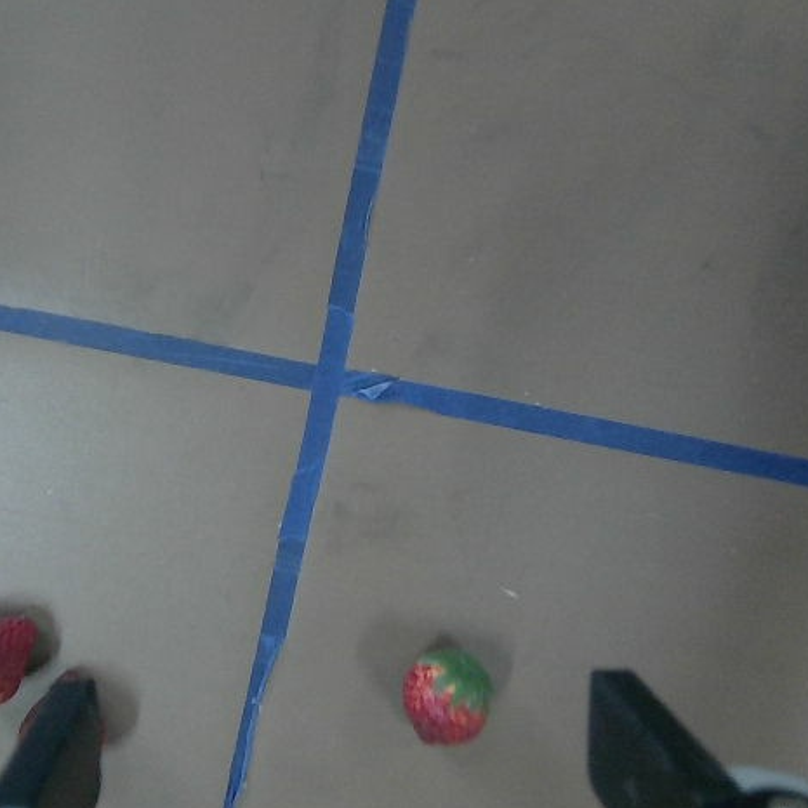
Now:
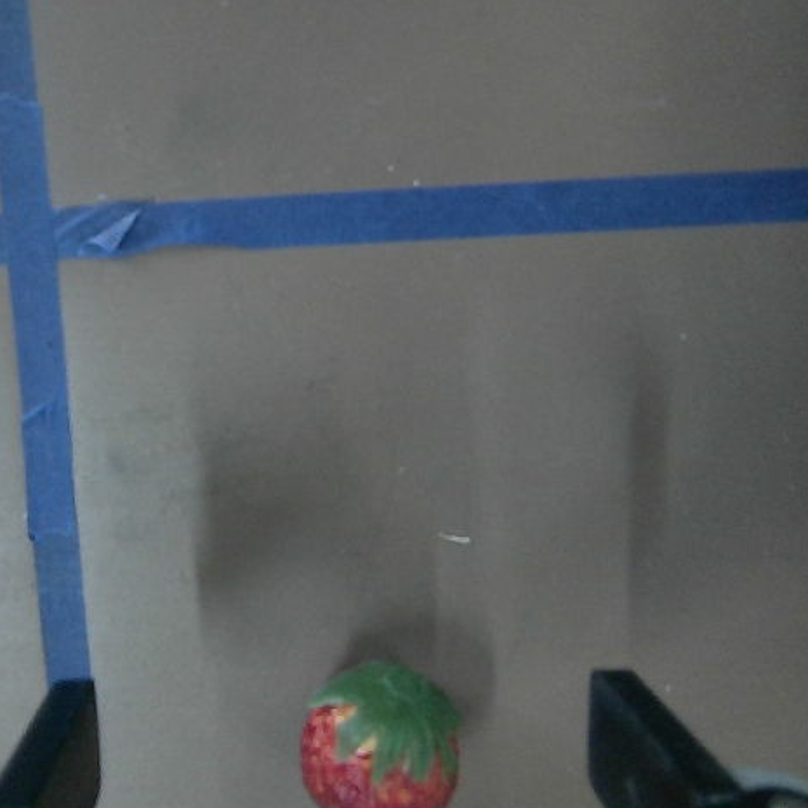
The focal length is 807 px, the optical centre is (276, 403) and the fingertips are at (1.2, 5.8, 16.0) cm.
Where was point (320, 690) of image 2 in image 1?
[423, 657]
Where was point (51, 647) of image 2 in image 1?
[271, 600]
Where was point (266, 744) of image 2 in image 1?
[376, 682]
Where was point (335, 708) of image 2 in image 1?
[433, 667]
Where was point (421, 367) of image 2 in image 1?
[516, 499]
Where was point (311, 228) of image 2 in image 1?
[477, 412]
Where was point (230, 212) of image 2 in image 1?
[438, 394]
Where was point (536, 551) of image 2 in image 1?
[551, 615]
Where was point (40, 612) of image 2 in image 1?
[271, 580]
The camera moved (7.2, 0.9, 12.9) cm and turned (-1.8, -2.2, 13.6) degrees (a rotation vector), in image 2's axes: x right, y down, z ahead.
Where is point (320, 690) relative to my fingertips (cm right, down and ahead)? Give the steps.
In image 1: (423, 657)
Lens distortion: small
With the camera's turn undone = (423, 657) rotated by (1.8, 2.2, -13.6) degrees = (506, 587)
Parallax in x = 506 - 320 = 186 px
Pixels from centre = 506 - 276 = 230 px
Depth = (focal length * move right - pixels from centre * move ahead) / parallax = (807 * 7.2 - 230 * 12.9) / 186 = (5810.4 - 2967) / 186 = 2843.4 / 186 = 15.3 cm
Right of the camera = (x - centre x) * depth / focal length = (320 - 276) * 15.3 / 807 = 0.8 cm
Down from the camera = (y - centre y) * depth / focal length = (690 - 403) * 15.3 / 807 = 5.4 cm
Offset = (right, down, depth) - fingertips = (0.8, 5.4, 15.3) - (1.2, 5.8, 16.0) = (-0.4, -0.4, -0.7) cm
If I closed now, would that point be between the fingertips? yes
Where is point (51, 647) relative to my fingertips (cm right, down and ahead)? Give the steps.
In image 1: (271, 600)
Lens distortion: small
With the camera's turn undone = (271, 600) rotated by (1.8, 2.2, -13.6) degrees = (345, 566)
Parallax in x = 345 - 51 = 294 px
Pixels from centre = 345 - 276 = 69 px
Depth = (focal length * move right - pixels from centre * move ahead) / parallax = (807 * 7.2 - 69 * 12.9) / 294 = (5810.4 - 890.1) / 294 = 4920.3 / 294 = 16.7 cm
Right of the camera = (x - centre x) * depth / focal length = (51 - 276) * 16.7 / 807 = -4.7 cm
Down from the camera = (y - centre y) * depth / focal length = (647 - 403) * 16.7 / 807 = 5.0 cm
Offset = (right, down, depth) - fingertips = (-4.7, 5.0, 16.7) - (1.2, 5.8, 16.0) = (-5.9, -0.8, 0.7) cm
If I closed now, would that point be between the fingertips? no
